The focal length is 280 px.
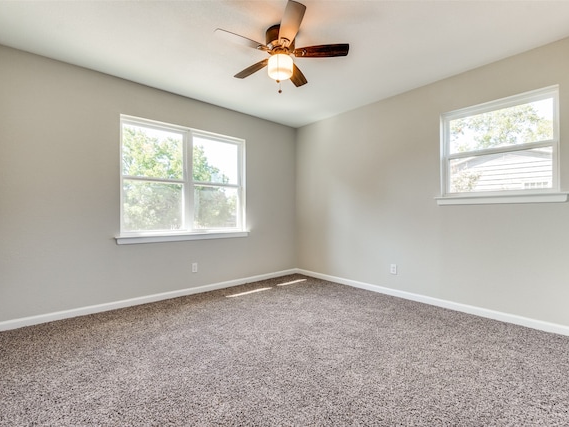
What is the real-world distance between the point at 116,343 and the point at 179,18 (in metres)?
2.63

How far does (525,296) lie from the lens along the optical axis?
2.73 metres

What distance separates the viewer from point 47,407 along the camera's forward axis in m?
1.49

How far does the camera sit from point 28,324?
254 centimetres

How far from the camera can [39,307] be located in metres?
2.61

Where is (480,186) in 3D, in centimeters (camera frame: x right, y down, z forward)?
(206, -28, 306)

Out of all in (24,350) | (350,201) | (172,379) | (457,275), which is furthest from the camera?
(350,201)

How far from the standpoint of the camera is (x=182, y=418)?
1.44m

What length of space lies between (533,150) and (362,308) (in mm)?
2245

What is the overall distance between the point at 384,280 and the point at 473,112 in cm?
219

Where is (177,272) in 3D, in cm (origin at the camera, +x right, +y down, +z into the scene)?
(-135, 74, 352)

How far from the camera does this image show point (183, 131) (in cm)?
367

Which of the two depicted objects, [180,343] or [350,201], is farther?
[350,201]

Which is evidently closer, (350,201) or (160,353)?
(160,353)

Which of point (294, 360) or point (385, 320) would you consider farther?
point (385, 320)

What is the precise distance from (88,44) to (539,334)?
4.70 metres

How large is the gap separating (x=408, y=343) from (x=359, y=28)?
2.59 metres

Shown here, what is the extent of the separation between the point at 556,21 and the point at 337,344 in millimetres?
3083

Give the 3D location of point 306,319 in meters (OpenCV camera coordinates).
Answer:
(0.22, 1.07, 2.86)

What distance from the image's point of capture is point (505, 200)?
9.19 feet

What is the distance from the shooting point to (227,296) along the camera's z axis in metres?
3.58

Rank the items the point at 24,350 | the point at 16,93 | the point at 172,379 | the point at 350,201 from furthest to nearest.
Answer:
1. the point at 350,201
2. the point at 16,93
3. the point at 24,350
4. the point at 172,379

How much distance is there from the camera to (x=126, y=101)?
10.3 feet
